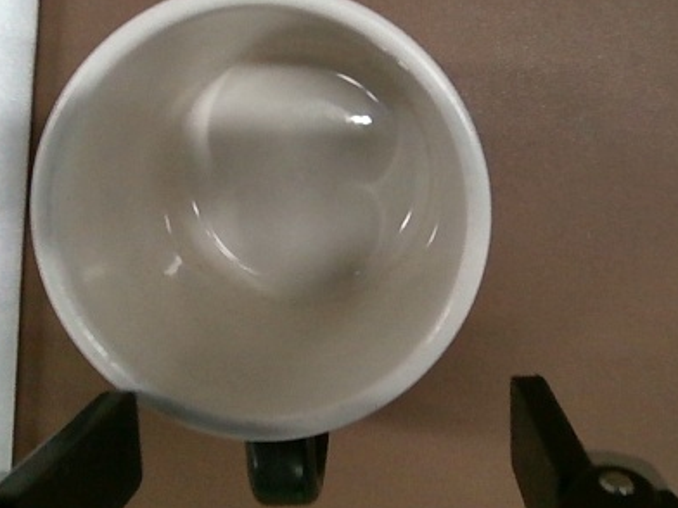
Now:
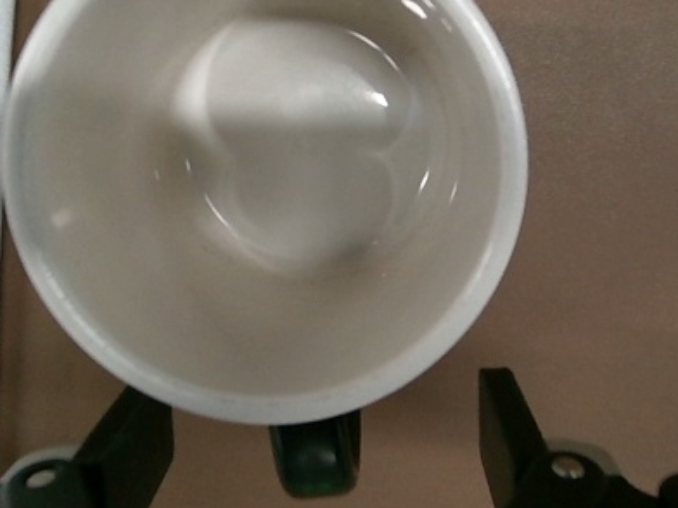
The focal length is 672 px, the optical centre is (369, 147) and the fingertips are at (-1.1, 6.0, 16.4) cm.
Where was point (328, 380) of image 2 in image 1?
[314, 400]
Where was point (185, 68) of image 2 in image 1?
[192, 104]
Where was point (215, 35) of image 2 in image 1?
[218, 77]
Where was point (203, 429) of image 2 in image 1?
[197, 441]
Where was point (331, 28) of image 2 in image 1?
[324, 70]
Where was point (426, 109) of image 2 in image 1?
[410, 148]
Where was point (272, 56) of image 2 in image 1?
[269, 96]
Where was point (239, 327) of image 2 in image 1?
[237, 345]
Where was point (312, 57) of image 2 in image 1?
[306, 98]
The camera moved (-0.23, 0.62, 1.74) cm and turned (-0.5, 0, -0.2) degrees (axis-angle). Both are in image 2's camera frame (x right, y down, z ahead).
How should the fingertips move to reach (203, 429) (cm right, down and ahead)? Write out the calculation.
Same point in image 1: (197, 441)
Lens distortion: small
Without the rotation = (197, 441) rotated by (0.5, 0, 0.2) degrees = (197, 433)
Shift in x = 197 − 203 = -6 px, too small to triangulate
Depth ≈ 21.0 cm
Right of the camera = (x − centre x) × depth ÷ focal length = (203 − 369) × 21.0 ÷ 672 = -5.2 cm
Down from the camera = (y − centre y) × depth ÷ focal length = (429 − 147) × 21.0 ÷ 672 = 8.8 cm
From the fingertips = (right, down, depth) − fingertips = (-5.2, 8.8, 21.0) − (-1.1, 6.0, 16.4) = (-4.1, 2.8, 4.6) cm
Between the fingers? no
